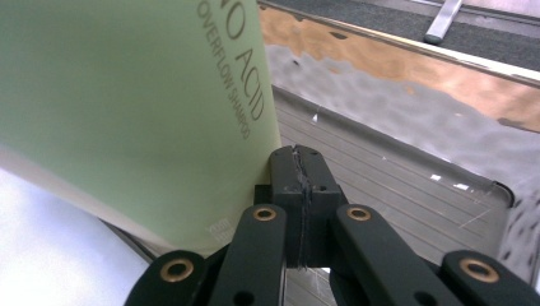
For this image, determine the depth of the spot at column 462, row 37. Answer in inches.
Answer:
44.0
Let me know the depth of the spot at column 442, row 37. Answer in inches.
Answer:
43.6
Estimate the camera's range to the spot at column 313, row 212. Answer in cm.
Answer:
8.4
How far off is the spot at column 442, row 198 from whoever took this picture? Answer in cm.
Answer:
17.5
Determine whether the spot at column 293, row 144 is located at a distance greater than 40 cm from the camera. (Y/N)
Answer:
N.
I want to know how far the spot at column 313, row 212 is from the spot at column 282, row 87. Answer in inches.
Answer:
6.6
